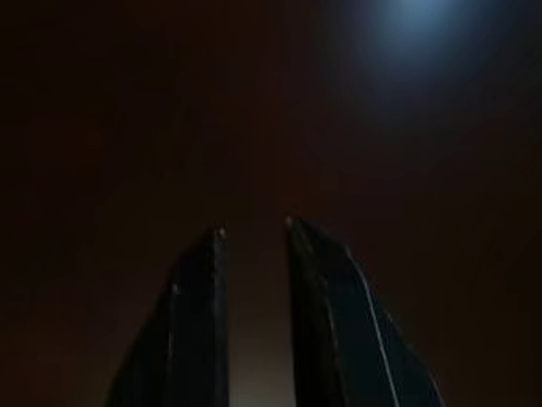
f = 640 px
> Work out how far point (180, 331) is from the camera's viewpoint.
3.1 inches
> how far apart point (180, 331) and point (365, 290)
1.0 inches
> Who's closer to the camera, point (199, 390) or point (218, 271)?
point (199, 390)
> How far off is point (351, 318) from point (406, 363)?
0.3 inches
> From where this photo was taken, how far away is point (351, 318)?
3.2 inches
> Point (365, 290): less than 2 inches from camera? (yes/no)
no
